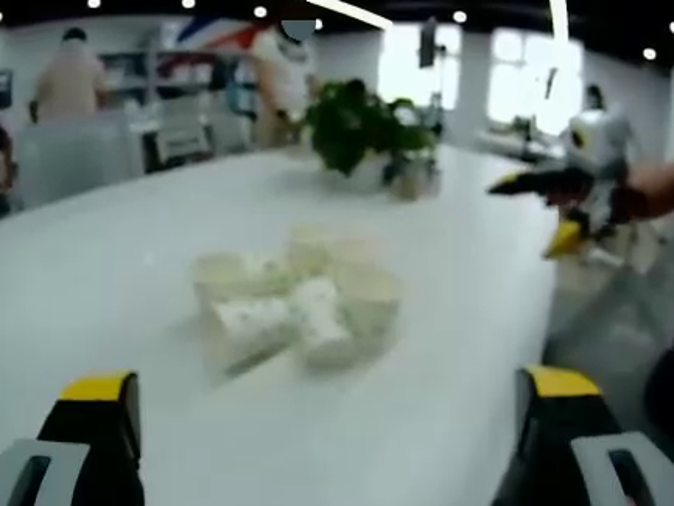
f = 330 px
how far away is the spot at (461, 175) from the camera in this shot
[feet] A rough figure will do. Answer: 4 feet
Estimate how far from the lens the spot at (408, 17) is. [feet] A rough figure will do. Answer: 15 feet
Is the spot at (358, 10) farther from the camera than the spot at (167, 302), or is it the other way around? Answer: the spot at (358, 10)
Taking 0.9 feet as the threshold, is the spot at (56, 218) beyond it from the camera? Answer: yes
